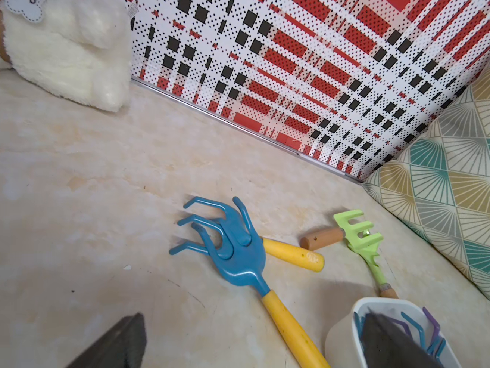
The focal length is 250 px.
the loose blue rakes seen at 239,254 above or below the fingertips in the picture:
Above.
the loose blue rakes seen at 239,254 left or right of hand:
Left.
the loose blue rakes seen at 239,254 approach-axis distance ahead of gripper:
6.7 in.
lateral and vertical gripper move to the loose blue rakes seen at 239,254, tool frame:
0.6 in left; 4.5 in down.
